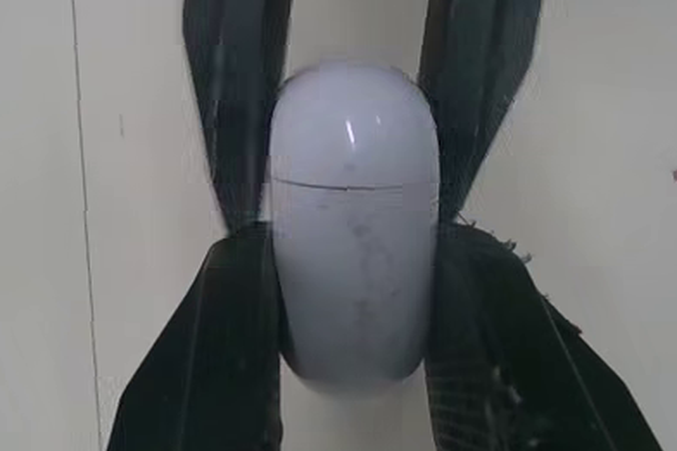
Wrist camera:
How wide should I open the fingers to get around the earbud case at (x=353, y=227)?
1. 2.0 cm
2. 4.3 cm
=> 1
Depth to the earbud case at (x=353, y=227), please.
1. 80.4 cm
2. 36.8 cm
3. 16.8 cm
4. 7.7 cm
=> 4
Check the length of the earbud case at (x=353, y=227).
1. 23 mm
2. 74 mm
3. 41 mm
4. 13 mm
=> 3
